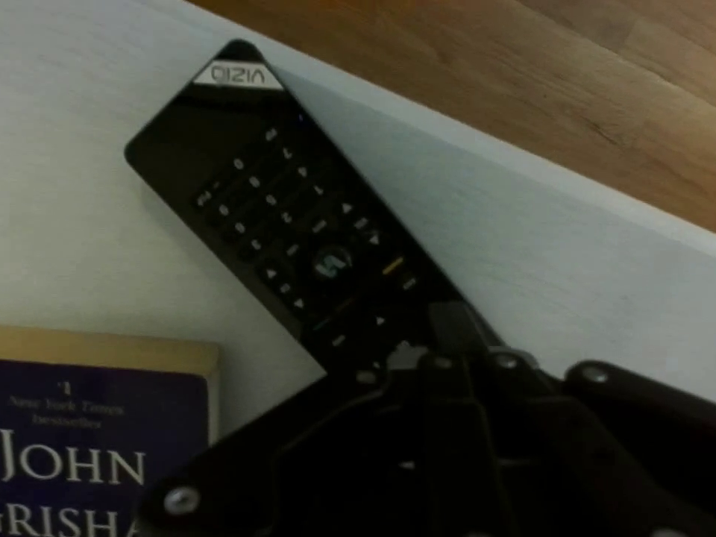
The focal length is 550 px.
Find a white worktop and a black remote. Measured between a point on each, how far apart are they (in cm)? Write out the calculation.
White worktop: pixel (37, 193), depth ≈ 20.6 cm
Black remote: pixel (292, 205), depth ≈ 17.8 cm
Offset across the image ≈ 9.9 cm
Depth offset = 20.6 - 17.8 = 2.8 cm
Distance = √(offset across the image² + depth offset²) = √(9.9² + 2.8²) = 10.3 cm
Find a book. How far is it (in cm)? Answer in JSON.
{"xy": [66, 429], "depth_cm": 19.9}
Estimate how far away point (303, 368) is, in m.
0.22
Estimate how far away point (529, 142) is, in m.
0.83
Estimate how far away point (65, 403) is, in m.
0.20
